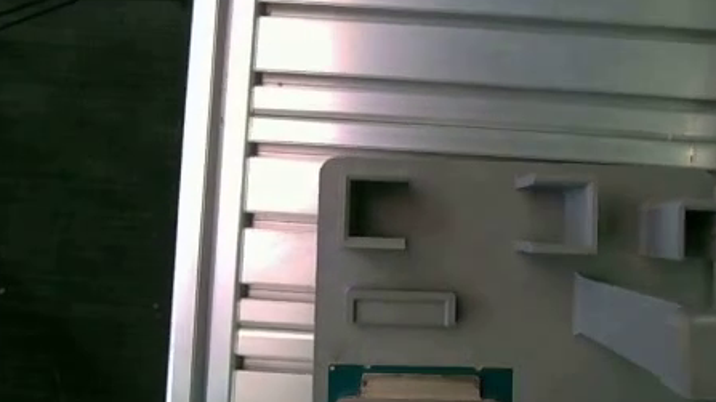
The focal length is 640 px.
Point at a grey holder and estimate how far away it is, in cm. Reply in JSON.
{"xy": [705, 354], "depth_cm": 20.7}
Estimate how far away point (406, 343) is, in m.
0.346
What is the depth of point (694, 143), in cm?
35.5
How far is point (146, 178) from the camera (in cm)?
120.2
